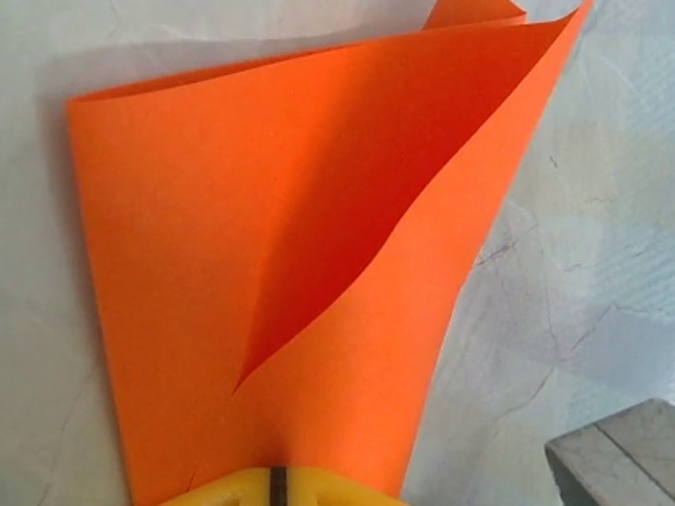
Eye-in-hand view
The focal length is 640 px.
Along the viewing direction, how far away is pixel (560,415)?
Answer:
Approximately 189 mm.
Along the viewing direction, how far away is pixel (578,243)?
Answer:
Approximately 166 mm.
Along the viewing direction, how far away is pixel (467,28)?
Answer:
Approximately 89 mm.
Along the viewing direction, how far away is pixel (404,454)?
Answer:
Approximately 118 mm.
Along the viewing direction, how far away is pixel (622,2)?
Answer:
Approximately 150 mm.
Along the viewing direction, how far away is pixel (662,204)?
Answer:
Approximately 215 mm.
